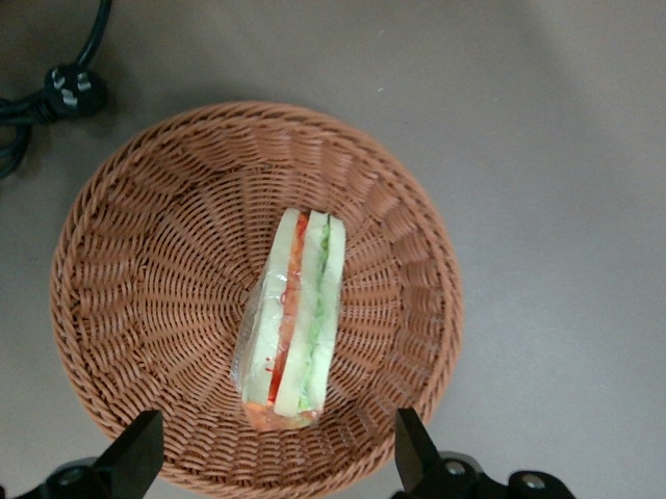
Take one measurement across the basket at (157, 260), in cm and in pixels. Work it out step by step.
Real size ≈ 28.9 cm
Edge pixels: (51, 299), (461, 299)
Size in the image = 461 − 51 = 410 px
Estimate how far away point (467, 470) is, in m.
0.101
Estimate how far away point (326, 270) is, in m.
0.276
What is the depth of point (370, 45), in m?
0.311
